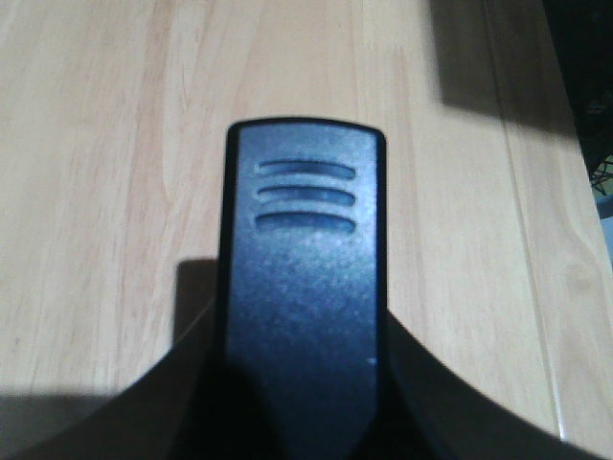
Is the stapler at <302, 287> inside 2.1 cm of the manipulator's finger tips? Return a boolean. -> false
